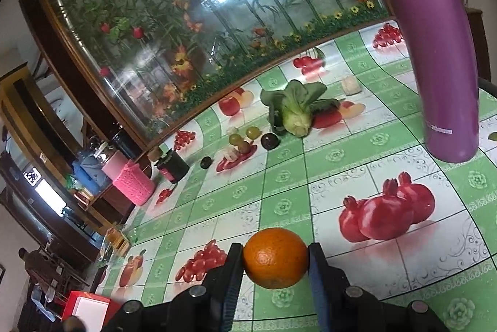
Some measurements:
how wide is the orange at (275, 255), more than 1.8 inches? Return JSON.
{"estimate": false}
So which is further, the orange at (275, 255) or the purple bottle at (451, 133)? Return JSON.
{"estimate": "purple bottle"}
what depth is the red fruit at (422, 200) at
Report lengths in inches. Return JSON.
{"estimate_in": 6.2}
